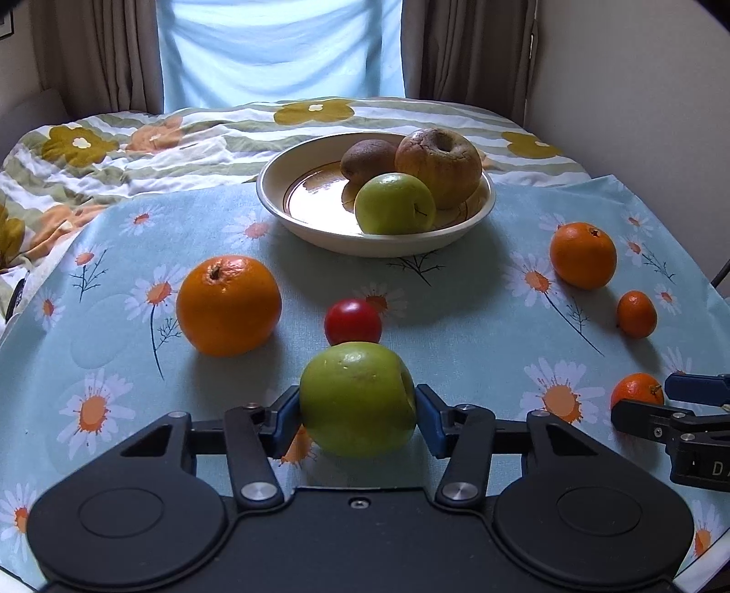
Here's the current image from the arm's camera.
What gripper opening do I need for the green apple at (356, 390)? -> 4.5 cm
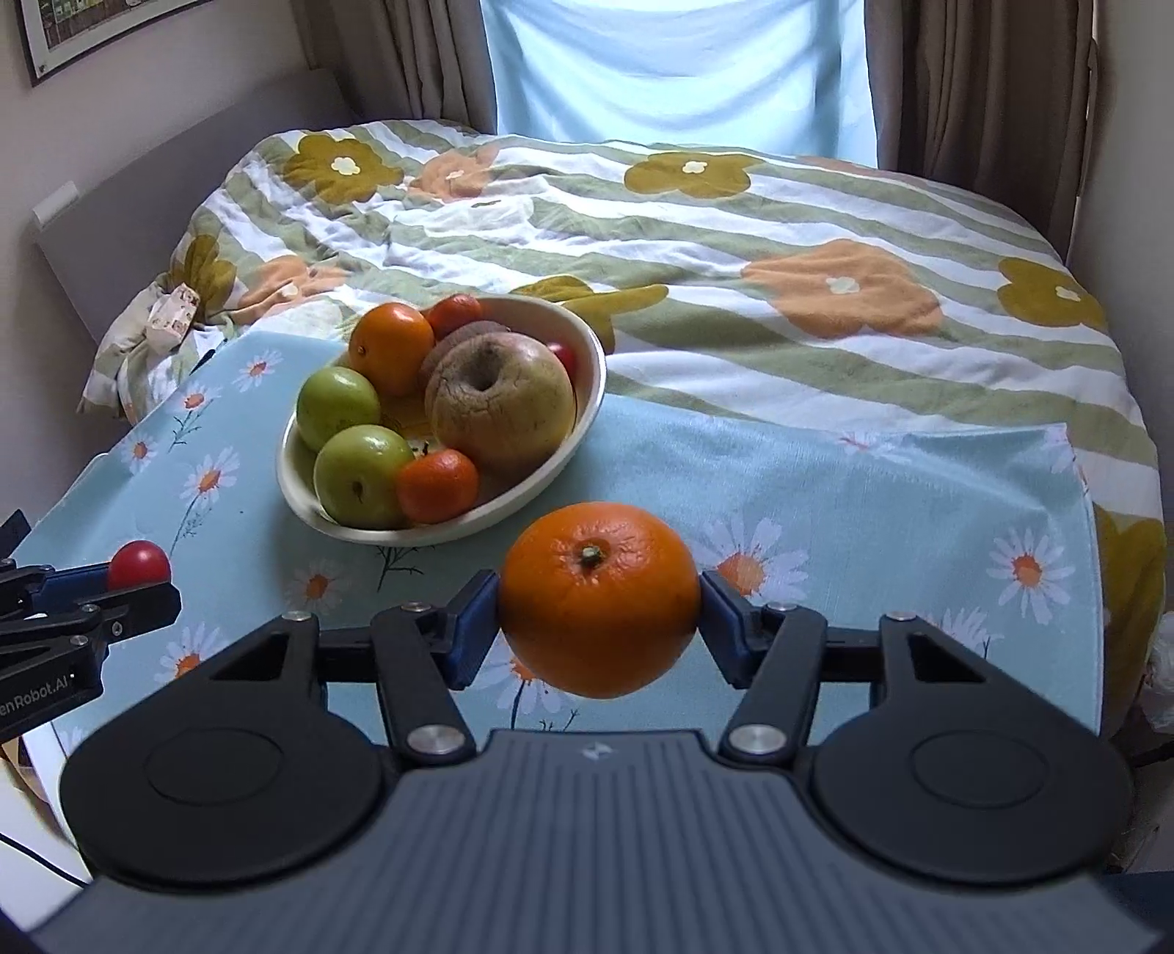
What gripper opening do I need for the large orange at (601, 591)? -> 4.6 cm
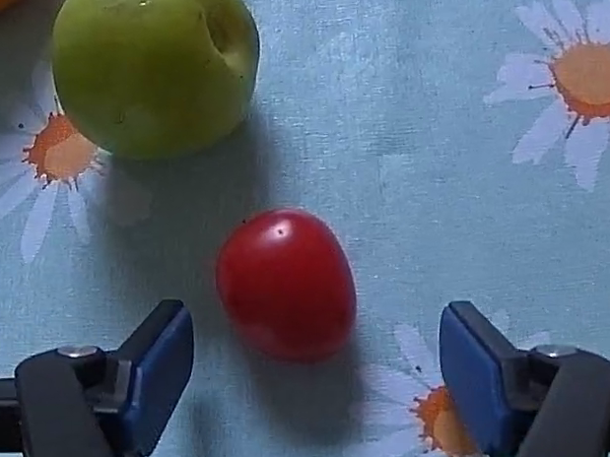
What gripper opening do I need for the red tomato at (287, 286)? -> 3.0 cm
